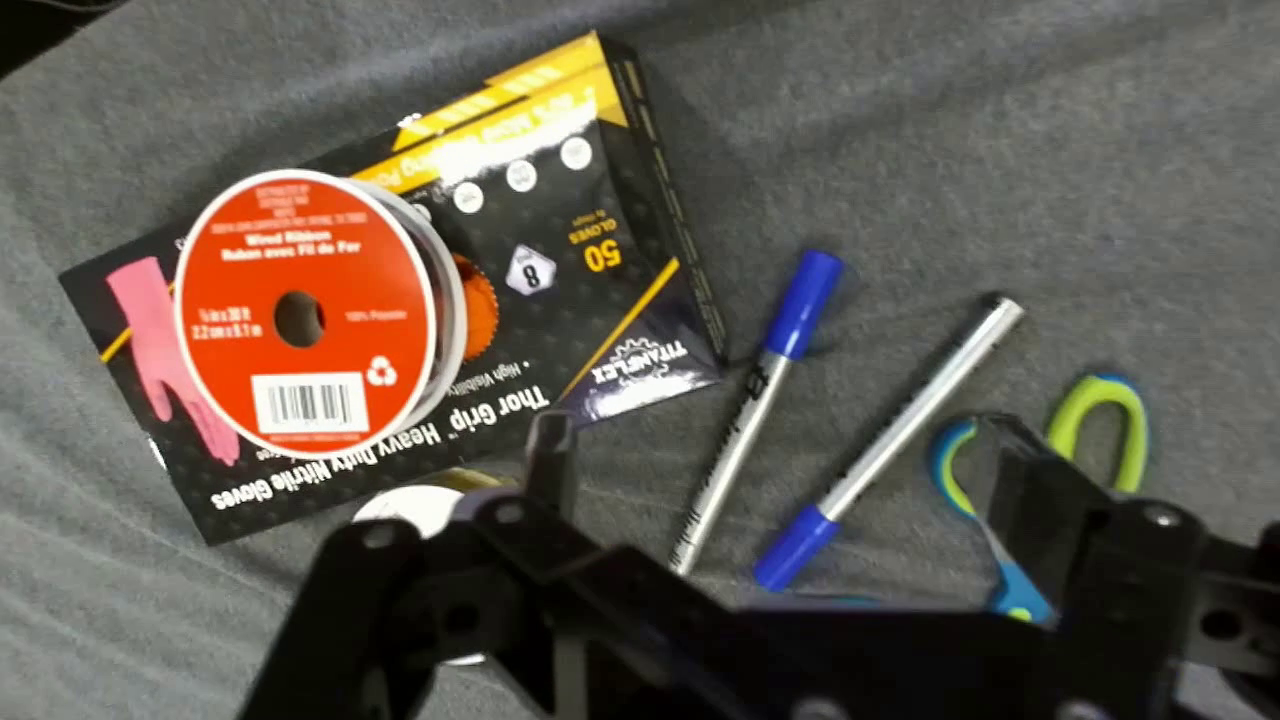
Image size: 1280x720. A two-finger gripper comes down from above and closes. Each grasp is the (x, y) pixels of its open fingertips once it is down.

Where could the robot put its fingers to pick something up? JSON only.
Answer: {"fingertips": [[849, 426], [907, 469]]}

